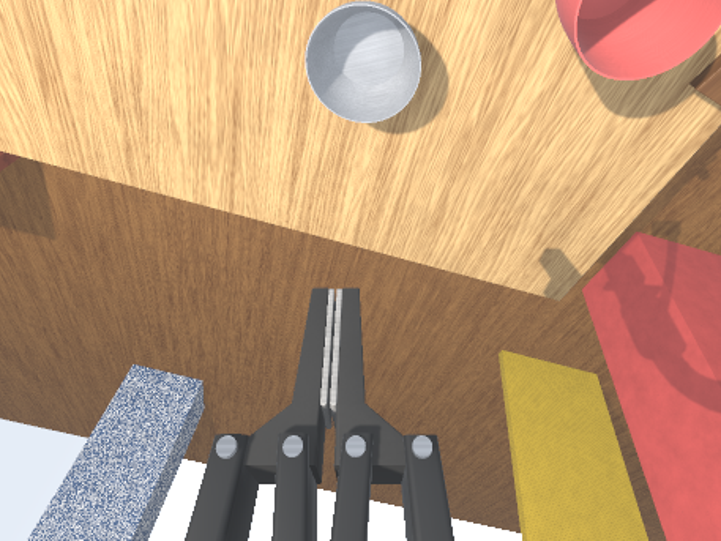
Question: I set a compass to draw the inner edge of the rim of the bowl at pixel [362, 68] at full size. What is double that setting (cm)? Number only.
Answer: 8.8

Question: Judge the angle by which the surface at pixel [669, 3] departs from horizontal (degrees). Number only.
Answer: 84

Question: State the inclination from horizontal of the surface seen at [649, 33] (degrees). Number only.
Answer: 86

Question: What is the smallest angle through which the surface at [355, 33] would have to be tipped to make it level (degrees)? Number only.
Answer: 0

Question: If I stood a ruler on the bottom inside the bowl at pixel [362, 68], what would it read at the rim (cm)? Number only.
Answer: 4.1

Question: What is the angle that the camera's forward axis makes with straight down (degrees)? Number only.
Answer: 47

